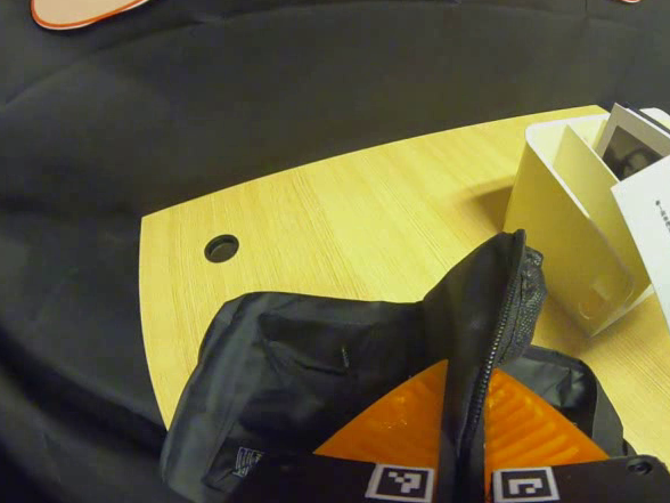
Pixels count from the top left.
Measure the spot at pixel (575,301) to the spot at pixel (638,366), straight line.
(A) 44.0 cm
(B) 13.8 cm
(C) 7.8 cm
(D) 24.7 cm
B
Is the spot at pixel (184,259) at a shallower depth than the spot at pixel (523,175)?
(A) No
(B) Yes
A
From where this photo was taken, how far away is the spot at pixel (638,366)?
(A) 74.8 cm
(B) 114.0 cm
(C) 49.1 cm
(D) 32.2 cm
D
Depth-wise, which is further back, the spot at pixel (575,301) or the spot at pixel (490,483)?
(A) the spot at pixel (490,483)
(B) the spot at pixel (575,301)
B
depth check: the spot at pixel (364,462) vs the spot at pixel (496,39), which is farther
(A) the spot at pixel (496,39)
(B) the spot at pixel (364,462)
A
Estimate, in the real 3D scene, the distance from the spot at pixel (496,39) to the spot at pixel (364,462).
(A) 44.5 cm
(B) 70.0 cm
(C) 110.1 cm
B
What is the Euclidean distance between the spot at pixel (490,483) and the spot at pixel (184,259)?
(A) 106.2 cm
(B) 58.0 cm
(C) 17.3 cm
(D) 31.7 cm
B
